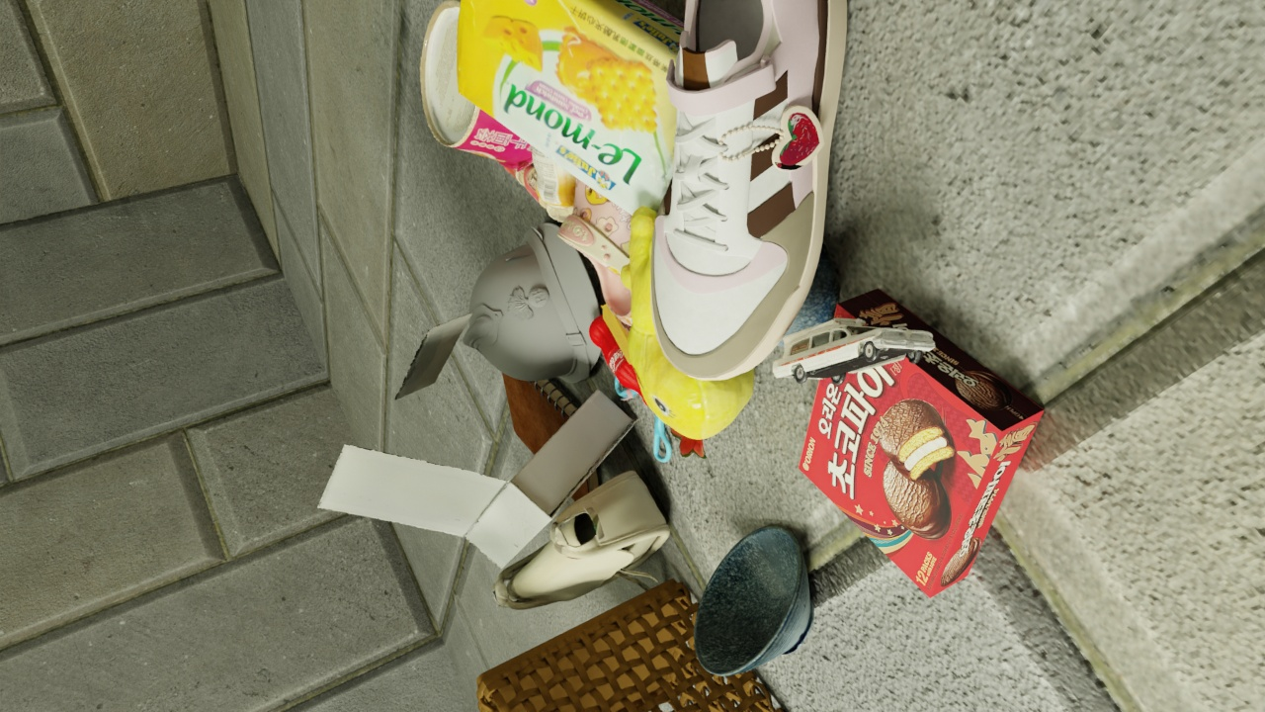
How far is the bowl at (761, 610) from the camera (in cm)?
77.8
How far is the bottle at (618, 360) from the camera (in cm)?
89.7
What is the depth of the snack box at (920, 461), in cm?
59.0
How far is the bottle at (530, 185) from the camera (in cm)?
94.3
